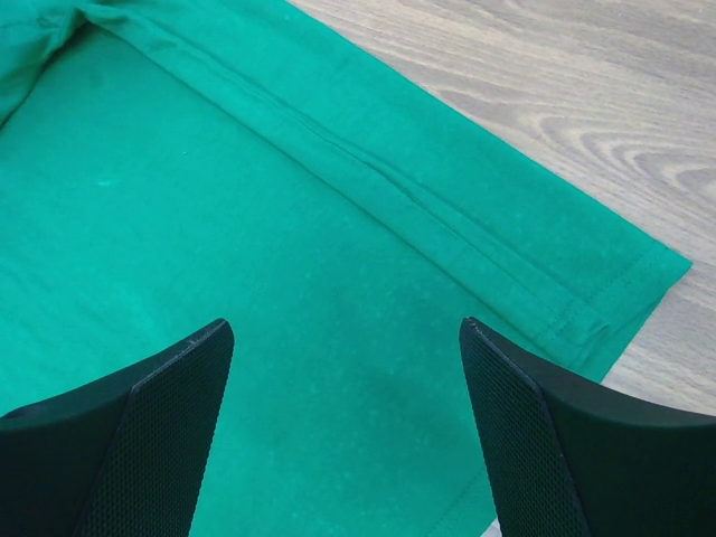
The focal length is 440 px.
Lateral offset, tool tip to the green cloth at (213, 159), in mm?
Left: 85 millimeters
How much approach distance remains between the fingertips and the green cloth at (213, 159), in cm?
About 14.7 centimeters
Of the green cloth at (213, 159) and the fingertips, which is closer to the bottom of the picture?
The fingertips
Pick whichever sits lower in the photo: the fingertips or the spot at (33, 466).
The spot at (33, 466)
